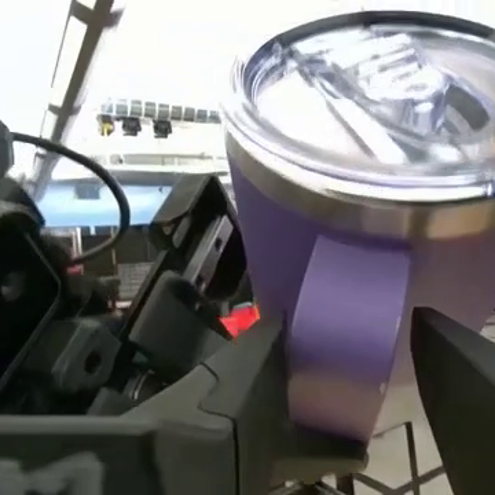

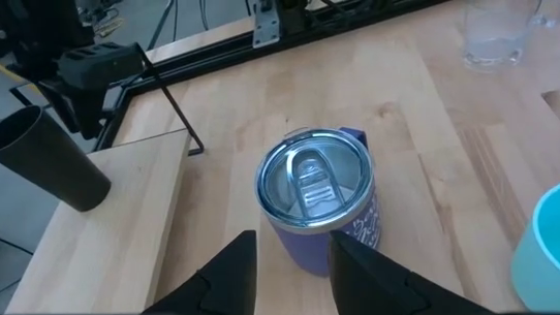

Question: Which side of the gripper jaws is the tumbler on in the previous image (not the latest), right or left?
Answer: right

